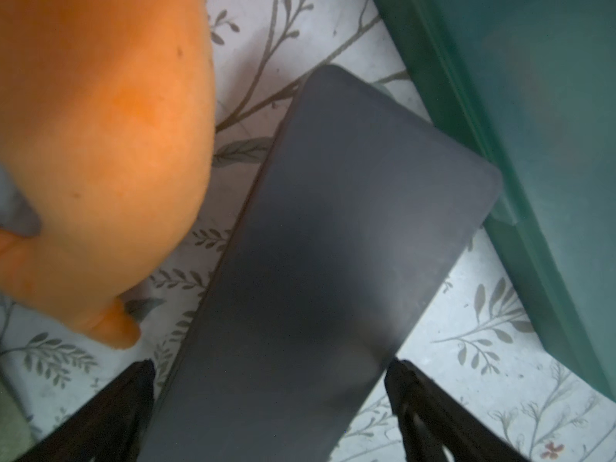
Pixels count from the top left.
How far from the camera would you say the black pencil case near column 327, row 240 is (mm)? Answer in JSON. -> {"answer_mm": 79}
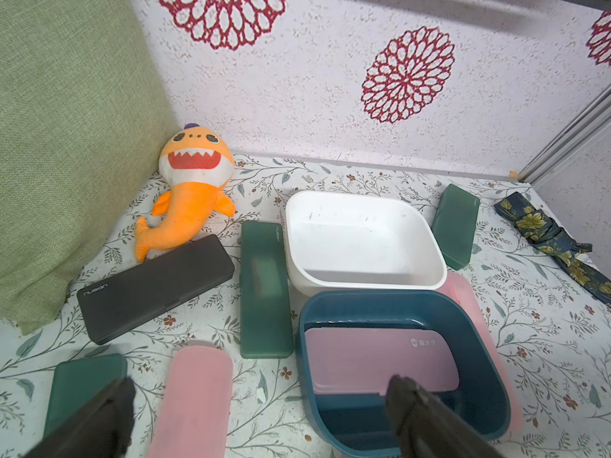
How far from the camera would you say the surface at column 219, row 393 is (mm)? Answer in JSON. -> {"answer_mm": 306}
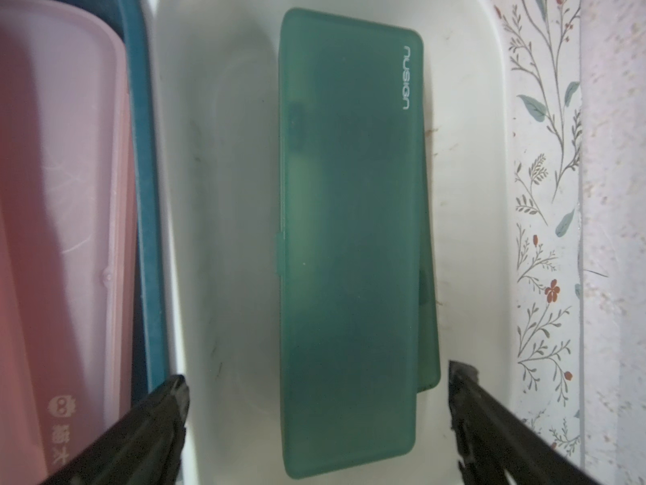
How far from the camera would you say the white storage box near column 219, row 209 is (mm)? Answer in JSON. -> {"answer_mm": 151}
